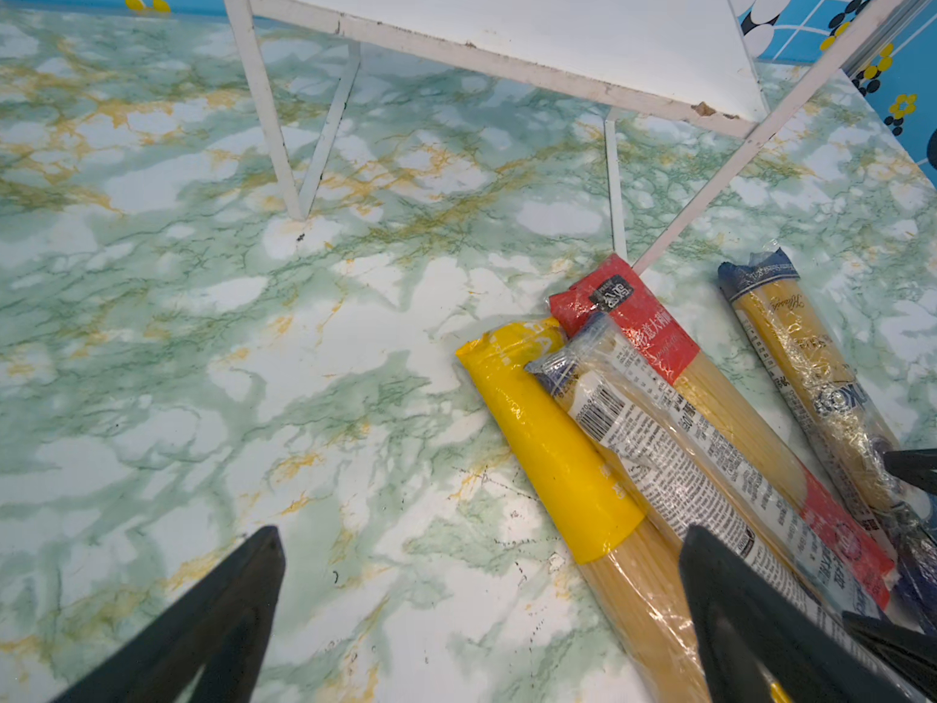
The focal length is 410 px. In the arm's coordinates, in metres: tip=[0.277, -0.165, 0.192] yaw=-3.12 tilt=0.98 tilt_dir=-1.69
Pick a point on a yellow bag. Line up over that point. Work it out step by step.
Yellow bag: pixel (552, 441)
Spot straight below the gripper: (416, 550)
Gap right in the image ≈ 0.082 m
Gap up in the image ≈ 0.057 m
Image right, in the arm's axes = (cos(yaw), sin(yaw)) = (cos(-3.12), sin(-3.12)) = (-1.000, -0.022)
Image up, in the arm's axes = (-sin(yaw), cos(yaw)) = (0.022, -1.000)
Move = gap right · image right + gap up · image up = 0.082 · (-1.000, -0.022) + 0.057 · (0.022, -1.000) = (-0.081, -0.059) m
Goal = tip + move = (0.277, -0.165) + (-0.081, -0.059) = (0.196, -0.224) m
Distance to move = √((-0.081)² + (-0.059)²) = 0.100 m
Lined up already (within 0.02 m)? 0.100 ≥ 0.02, so no
